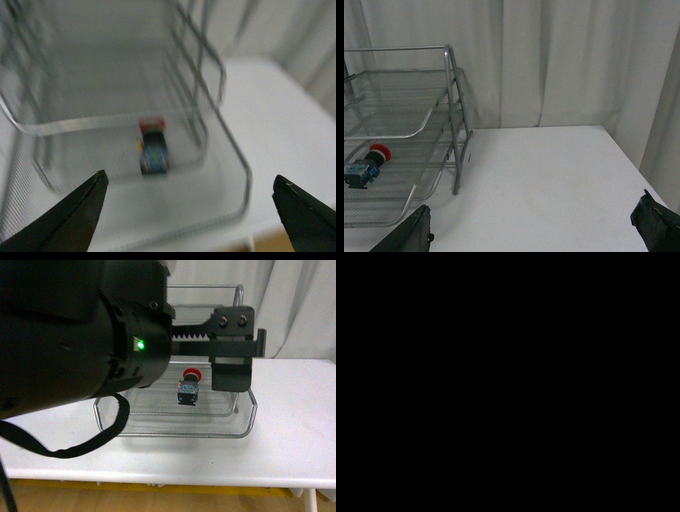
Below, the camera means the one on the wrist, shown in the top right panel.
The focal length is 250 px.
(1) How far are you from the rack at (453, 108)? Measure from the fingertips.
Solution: The rack at (453, 108) is 425 millimetres away.
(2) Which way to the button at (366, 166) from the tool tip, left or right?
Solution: I'm going with left.
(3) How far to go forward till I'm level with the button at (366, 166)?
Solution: 269 millimetres along the approach axis.
